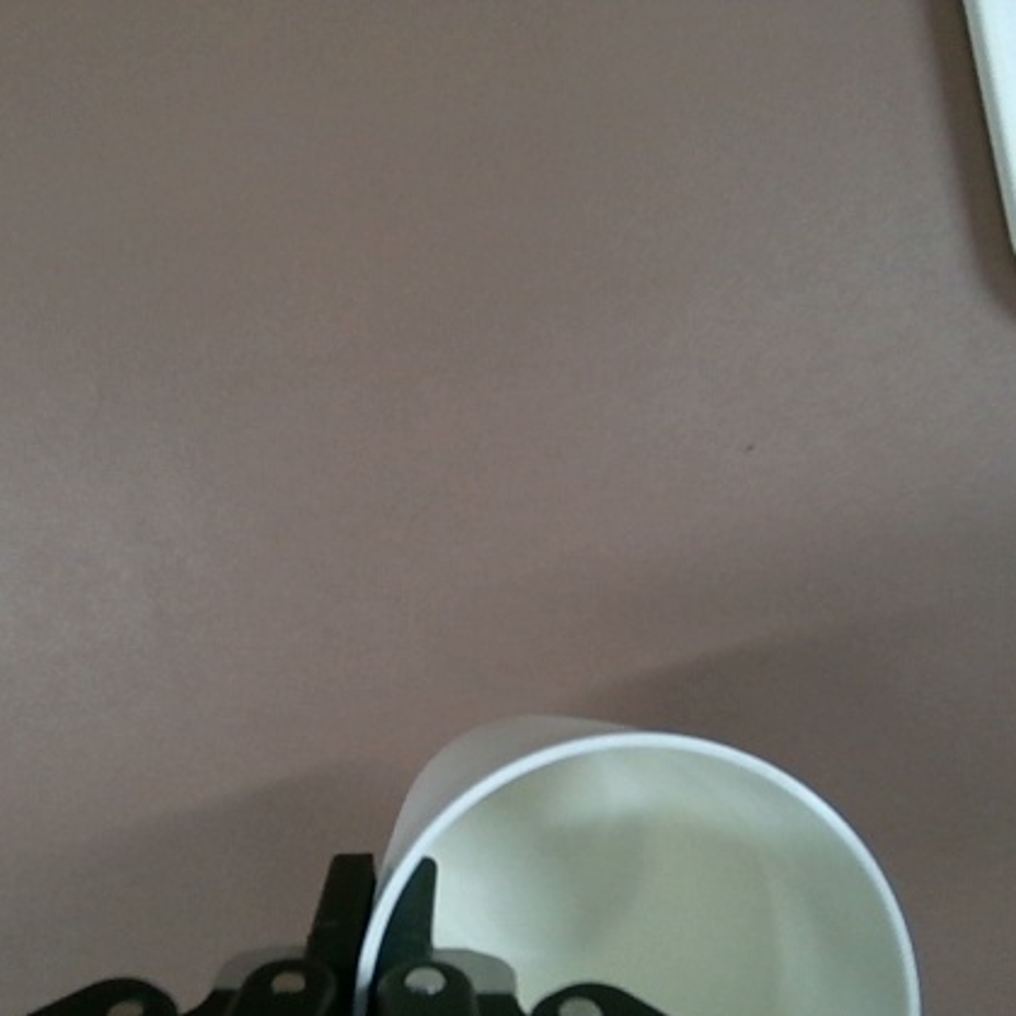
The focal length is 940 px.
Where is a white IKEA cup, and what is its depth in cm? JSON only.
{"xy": [664, 869], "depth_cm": 19.9}
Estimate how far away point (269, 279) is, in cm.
30.2
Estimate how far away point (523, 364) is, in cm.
30.3
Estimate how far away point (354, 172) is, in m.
0.302
